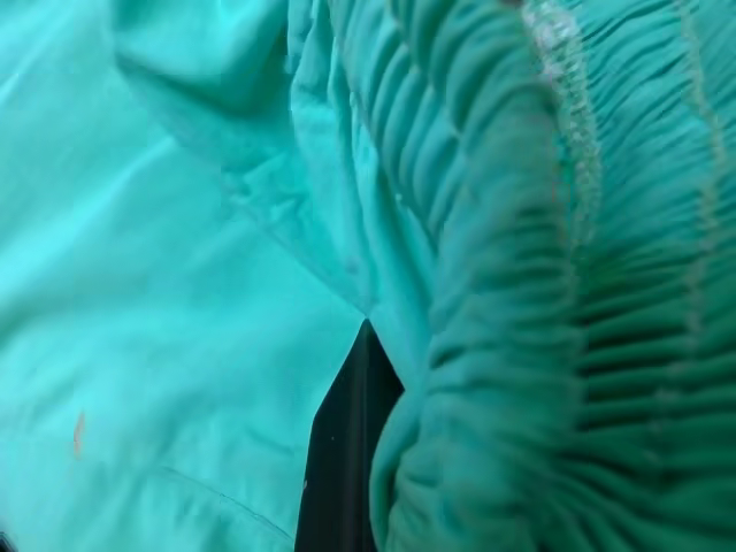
Pick the nearer of the surface at (262, 385) and the surface at (708, 447).
A) the surface at (262, 385)
B) the surface at (708, 447)
B
Is the surface at (212, 384) more distant from the camera than 22 centimeters?
A) No
B) Yes
A
Of the surface at (238, 354) and the surface at (729, 431), which lies nearer to the camera?
A) the surface at (729, 431)
B) the surface at (238, 354)
A
